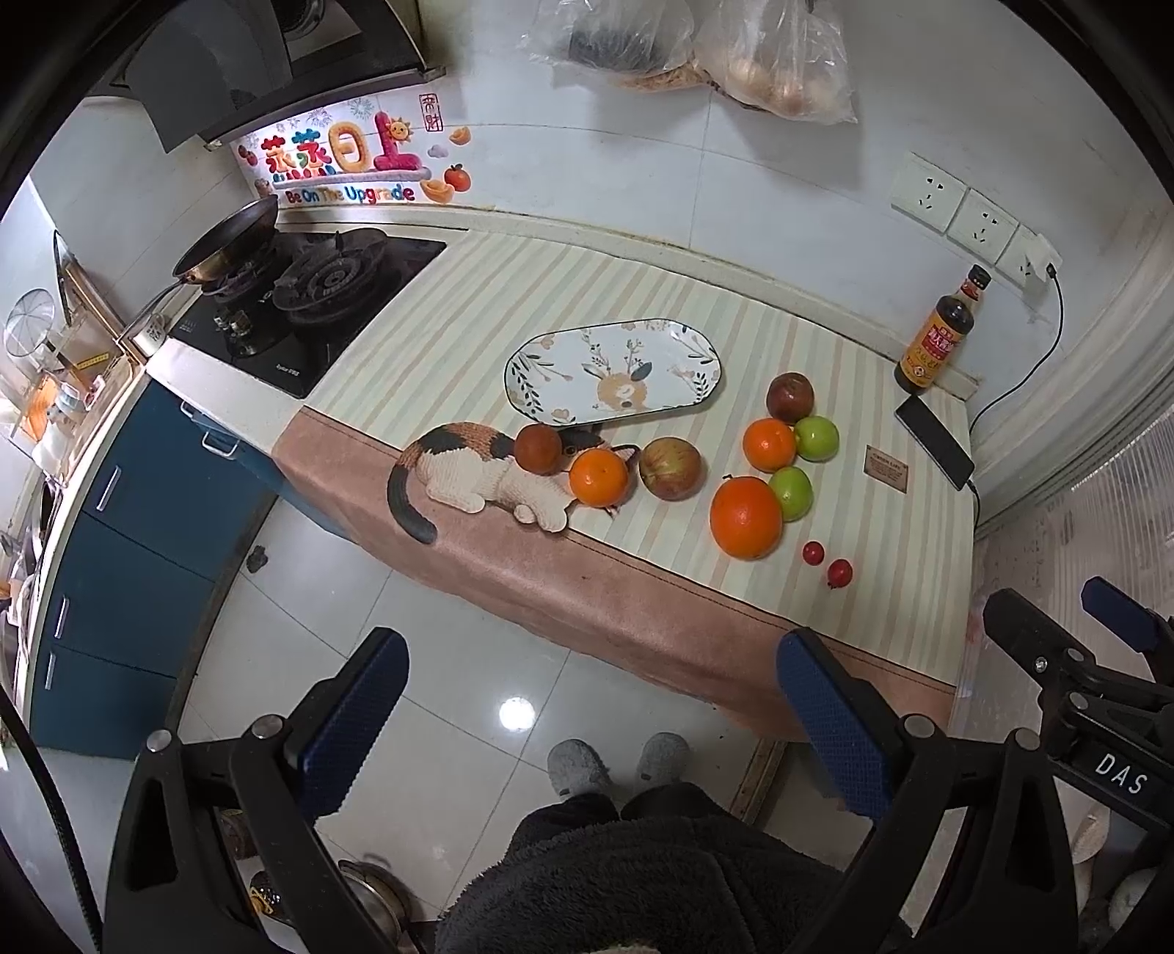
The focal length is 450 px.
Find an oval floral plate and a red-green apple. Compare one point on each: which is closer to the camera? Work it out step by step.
Oval floral plate: pixel (614, 372), depth ≈ 57.1 cm
Red-green apple: pixel (670, 467), depth ≈ 45.5 cm
Comparison: 45.5 < 57.1
Closer: red-green apple
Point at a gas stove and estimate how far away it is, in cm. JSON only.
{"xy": [316, 293], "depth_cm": 65.6}
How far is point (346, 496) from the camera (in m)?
0.51
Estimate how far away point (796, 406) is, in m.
0.51
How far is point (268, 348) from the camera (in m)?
0.63
